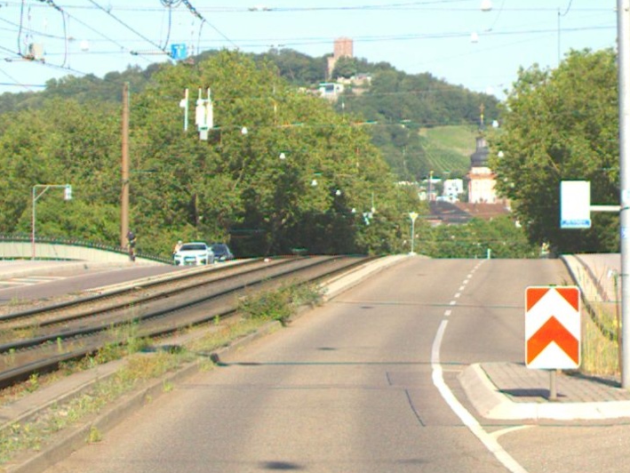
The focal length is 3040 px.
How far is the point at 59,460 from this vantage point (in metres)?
20.3

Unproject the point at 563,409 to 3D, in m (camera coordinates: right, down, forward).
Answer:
(2.30, 1.59, 28.17)

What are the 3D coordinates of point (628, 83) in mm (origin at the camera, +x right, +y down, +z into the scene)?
(2950, -1432, 28662)

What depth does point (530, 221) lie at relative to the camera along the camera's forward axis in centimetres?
2861

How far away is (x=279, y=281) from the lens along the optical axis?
2376 inches

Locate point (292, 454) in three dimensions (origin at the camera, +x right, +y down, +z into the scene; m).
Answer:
(-0.17, 1.63, 22.83)

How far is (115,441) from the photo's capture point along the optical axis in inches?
945

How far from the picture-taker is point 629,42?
28532 millimetres

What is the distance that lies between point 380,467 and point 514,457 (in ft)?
5.80

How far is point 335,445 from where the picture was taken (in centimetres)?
2399

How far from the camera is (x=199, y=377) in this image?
34641mm

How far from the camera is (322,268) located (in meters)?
73.4

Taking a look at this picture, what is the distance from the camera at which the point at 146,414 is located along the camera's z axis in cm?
2763
